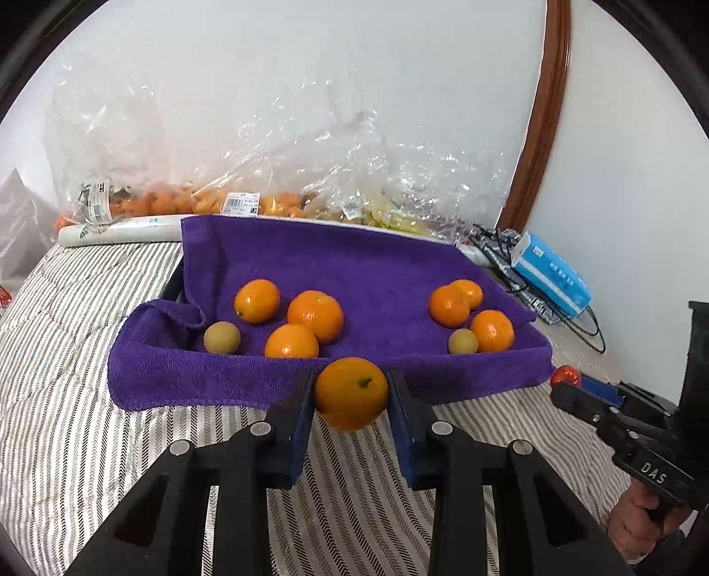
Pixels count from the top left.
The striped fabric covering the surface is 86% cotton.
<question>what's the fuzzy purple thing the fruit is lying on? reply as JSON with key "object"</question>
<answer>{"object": "towel"}</answer>
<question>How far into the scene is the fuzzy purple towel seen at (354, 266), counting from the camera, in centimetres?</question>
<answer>30.7 centimetres.</answer>
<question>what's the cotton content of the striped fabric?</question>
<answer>The striped fabric is 86% cotton.</answer>
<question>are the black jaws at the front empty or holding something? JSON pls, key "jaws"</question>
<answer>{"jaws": "holding something"}</answer>
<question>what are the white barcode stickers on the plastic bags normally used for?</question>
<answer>They're scanned to identify and price the bagged goods.</answer>
